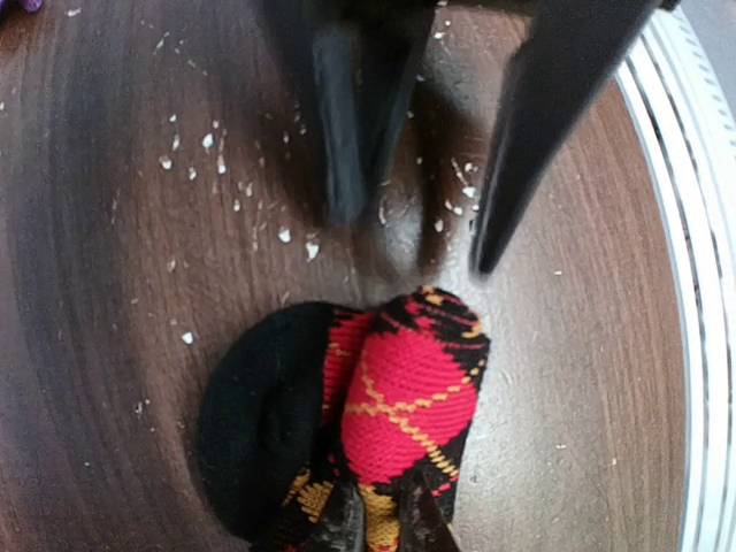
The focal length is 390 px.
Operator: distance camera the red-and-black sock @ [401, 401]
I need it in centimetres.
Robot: 7.9 cm
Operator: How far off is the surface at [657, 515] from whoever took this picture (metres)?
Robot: 0.135 m
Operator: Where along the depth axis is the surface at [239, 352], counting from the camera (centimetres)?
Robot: 9.2 cm
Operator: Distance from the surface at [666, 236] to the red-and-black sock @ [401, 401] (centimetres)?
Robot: 15.4 cm
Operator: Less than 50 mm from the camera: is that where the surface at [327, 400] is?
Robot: no
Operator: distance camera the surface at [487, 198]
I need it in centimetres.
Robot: 7.4 cm
